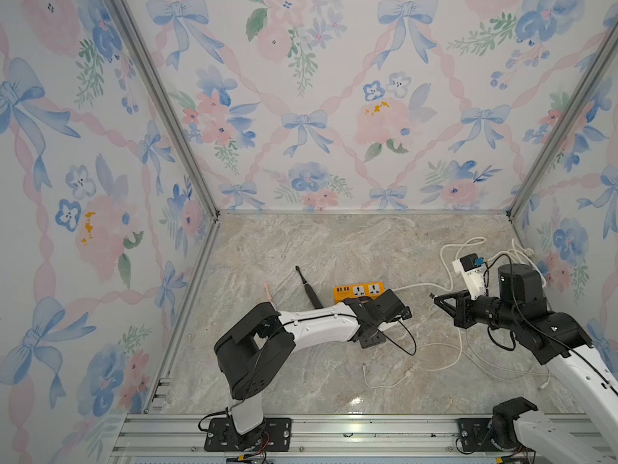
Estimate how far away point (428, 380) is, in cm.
84.1
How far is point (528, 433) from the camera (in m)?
0.610
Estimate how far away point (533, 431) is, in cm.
60.2
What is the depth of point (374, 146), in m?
1.048
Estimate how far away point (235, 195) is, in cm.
121.1
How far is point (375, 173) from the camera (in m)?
1.128
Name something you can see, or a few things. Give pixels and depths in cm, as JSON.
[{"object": "aluminium base rail", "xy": [447, 447], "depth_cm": 74.2}]
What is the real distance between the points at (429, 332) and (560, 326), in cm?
45.2
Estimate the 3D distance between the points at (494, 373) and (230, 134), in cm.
106.1
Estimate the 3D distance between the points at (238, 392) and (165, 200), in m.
0.737
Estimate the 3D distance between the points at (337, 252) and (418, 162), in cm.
42.6
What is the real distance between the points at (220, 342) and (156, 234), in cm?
56.4
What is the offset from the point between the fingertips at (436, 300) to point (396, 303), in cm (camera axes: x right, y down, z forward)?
-9.8, 0.0, -3.3
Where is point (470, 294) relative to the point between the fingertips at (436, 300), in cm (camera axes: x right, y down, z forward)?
4.4, -3.0, -9.1
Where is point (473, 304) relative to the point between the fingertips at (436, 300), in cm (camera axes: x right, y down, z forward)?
4.9, -0.9, -9.4
